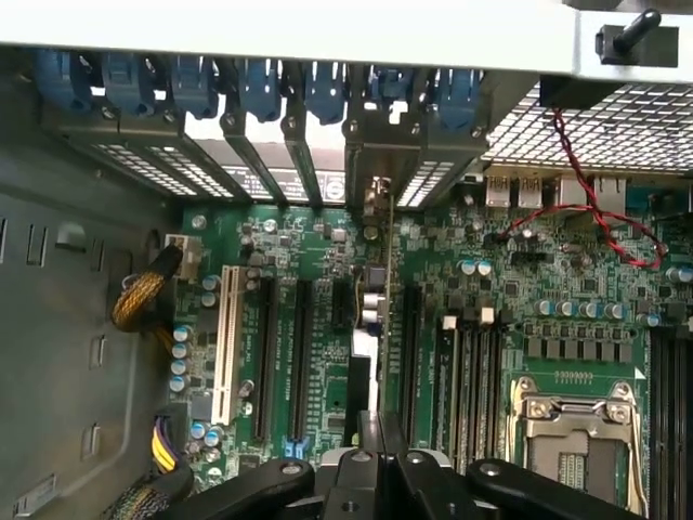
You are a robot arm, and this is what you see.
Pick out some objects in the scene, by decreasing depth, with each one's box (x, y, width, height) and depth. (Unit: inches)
black PCIe slot: [287, 281, 27, 160], 9.6 in
black RAM slot: [400, 286, 22, 159], 9.6 in
black RAM slot: [431, 323, 26, 135], 9.6 in
black RAM slot: [650, 328, 43, 192], 9.5 in
black RAM slot: [252, 278, 26, 162], 9.5 in
green computer motherboard: [171, 188, 521, 323], 9.4 in
blue plastic clip: [285, 440, 10, 17], 9.4 in
blue plastic clip: [295, 437, 15, 22], 9.3 in
white PCI slot: [212, 265, 34, 161], 9.2 in
blue plastic clip: [368, 66, 46, 39], 5.2 in
blue plastic clip: [171, 55, 48, 64], 5.1 in
blue plastic clip: [304, 62, 41, 64], 5.0 in
blue plastic clip: [102, 52, 53, 65], 5.0 in
blue plastic clip: [34, 50, 59, 63], 5.0 in
blue plastic clip: [239, 60, 43, 62], 5.0 in
blue plastic clip: [435, 69, 46, 62], 4.9 in
black toggle switch: [613, 9, 49, 46], 3.6 in

